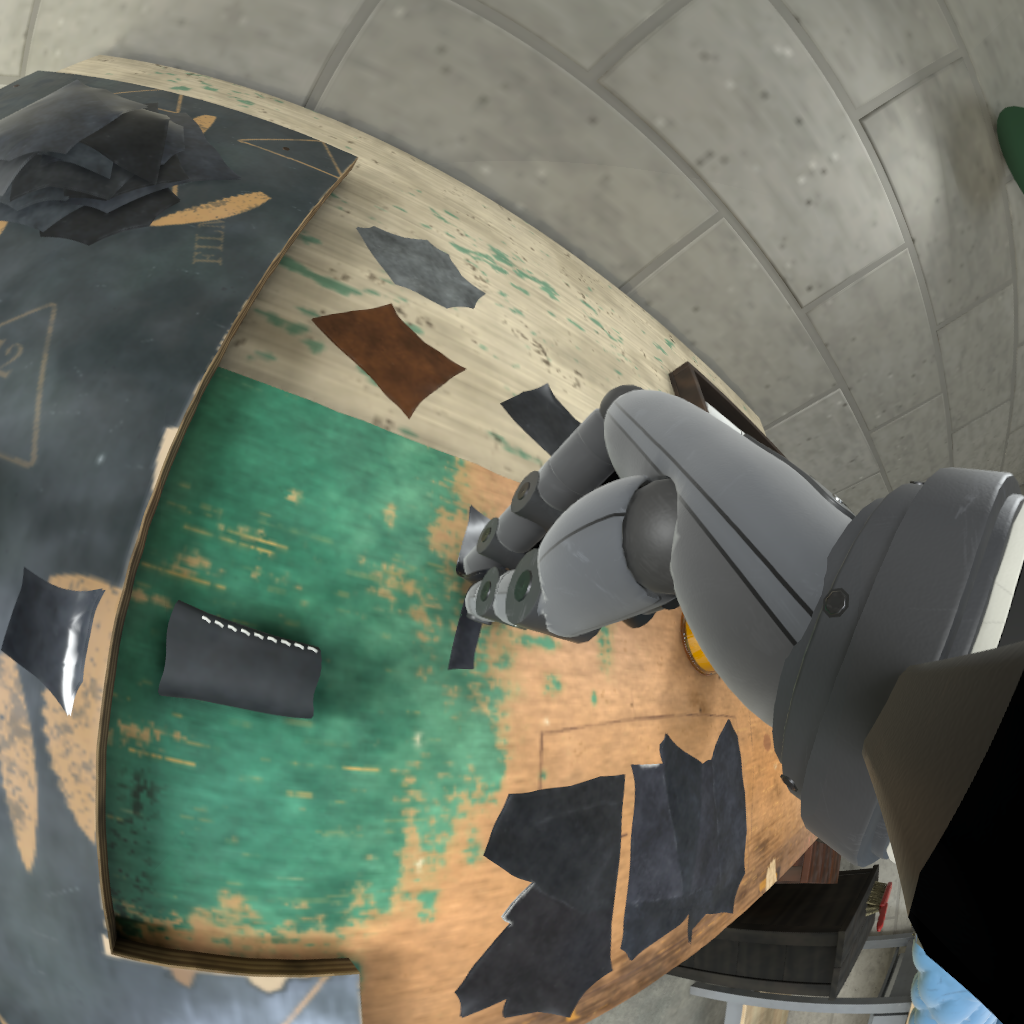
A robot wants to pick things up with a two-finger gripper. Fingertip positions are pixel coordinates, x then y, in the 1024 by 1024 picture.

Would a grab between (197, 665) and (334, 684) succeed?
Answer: No

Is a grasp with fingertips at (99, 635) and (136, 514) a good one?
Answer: No

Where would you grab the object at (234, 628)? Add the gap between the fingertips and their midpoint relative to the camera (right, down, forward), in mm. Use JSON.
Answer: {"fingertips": [[231, 742], [253, 597]], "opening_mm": 47, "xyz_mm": [-84, 48, 115]}

